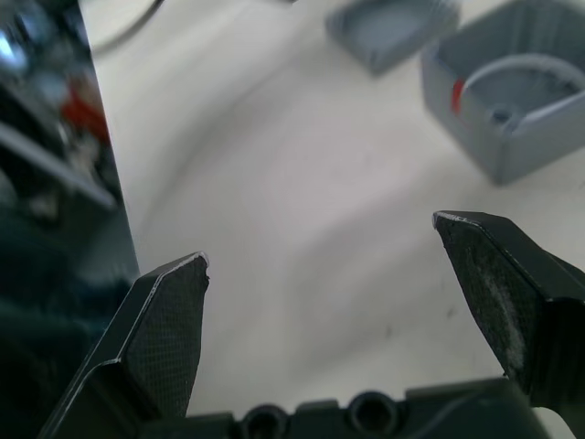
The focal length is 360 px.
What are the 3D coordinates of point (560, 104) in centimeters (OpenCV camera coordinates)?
(12.0, -5.0, 15.7)

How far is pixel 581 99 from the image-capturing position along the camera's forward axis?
15.7 centimetres

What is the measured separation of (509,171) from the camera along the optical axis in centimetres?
18.1

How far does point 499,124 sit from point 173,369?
174mm

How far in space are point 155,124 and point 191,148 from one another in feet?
0.172

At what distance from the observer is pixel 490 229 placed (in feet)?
0.257

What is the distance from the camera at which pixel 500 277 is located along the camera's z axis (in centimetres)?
7.2

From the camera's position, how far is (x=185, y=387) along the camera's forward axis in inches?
3.05

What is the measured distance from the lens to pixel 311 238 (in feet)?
0.656

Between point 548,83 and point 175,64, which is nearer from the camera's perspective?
point 548,83

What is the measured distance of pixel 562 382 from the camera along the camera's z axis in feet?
0.203

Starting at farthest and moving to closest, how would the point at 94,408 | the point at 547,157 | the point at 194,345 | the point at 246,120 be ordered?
the point at 246,120 → the point at 547,157 → the point at 194,345 → the point at 94,408

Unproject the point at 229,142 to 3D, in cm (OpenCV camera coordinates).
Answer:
(-4.6, -5.5, 26.3)

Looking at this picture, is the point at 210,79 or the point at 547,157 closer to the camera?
the point at 547,157

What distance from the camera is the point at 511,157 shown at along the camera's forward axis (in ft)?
0.567

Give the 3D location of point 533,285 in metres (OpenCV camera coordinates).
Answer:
(0.043, 0.012, 0.062)

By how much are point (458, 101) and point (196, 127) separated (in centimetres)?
18.9

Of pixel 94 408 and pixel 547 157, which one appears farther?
pixel 547 157

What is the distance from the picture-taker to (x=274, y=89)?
0.281 metres

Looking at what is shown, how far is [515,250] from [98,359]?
8.1cm

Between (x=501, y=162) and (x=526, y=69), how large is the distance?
0.075 m

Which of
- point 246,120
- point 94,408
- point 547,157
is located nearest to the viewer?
point 94,408

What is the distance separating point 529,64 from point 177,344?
0.238m
